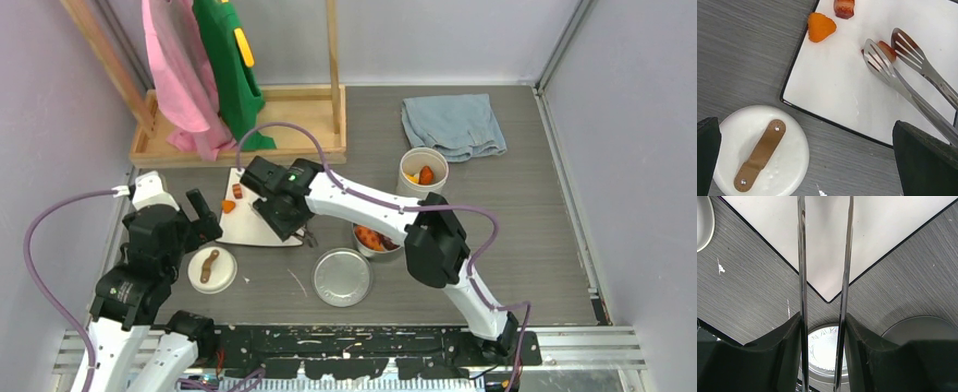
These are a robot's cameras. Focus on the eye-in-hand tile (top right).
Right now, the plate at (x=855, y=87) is 212 mm from the gripper tips.
